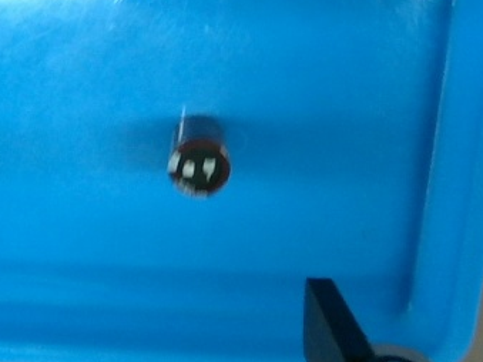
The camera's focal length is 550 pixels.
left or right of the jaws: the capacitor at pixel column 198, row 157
right
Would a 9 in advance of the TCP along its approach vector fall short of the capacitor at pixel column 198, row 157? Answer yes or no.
no
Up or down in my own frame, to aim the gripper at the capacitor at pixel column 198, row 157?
up
